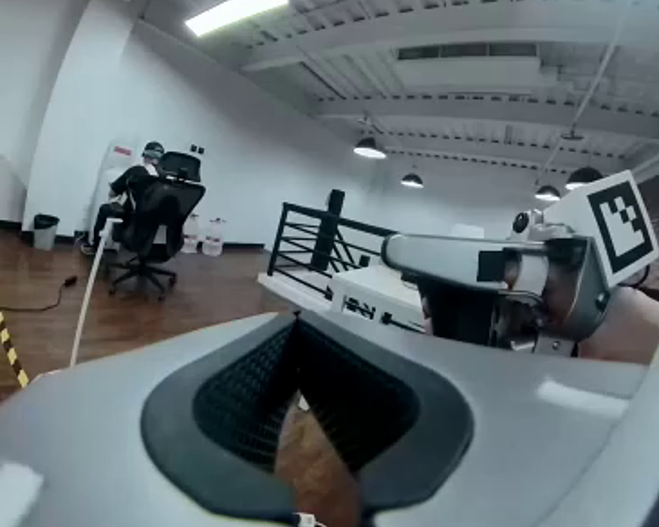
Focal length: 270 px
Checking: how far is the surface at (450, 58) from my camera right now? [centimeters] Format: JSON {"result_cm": 203.7}
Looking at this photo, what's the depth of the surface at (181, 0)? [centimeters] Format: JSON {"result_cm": 189.9}
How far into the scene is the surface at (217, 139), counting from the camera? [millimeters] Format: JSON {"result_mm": 3352}
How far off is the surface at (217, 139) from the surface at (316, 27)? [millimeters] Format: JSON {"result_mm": 2043}
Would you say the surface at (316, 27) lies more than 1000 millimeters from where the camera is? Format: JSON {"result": true}
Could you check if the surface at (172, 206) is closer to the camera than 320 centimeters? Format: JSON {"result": true}
